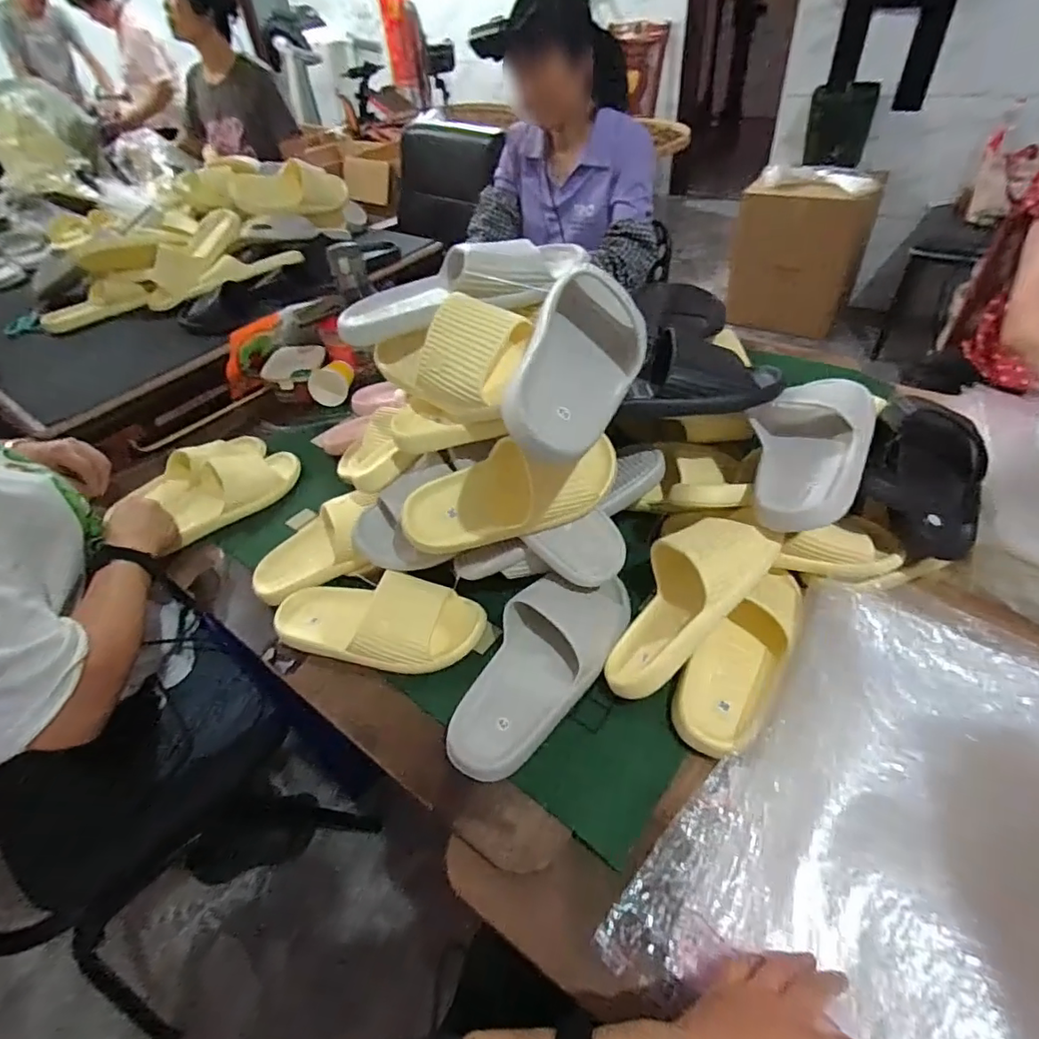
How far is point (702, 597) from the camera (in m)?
0.53
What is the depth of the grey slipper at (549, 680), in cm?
57.9
